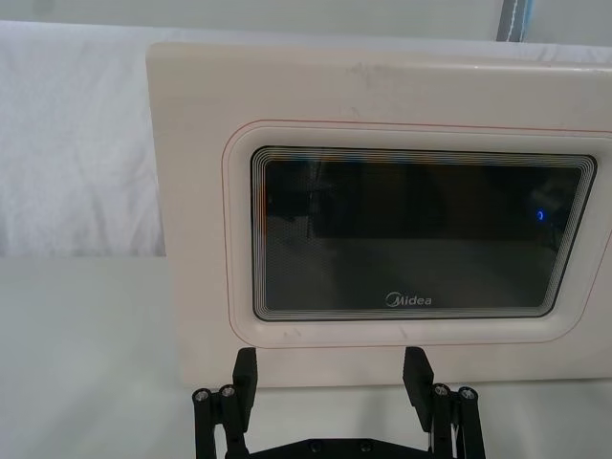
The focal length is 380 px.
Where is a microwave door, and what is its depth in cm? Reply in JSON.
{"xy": [402, 240], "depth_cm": 25.6}
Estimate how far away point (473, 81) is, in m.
0.214
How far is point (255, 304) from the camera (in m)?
0.264
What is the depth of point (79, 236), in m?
0.589
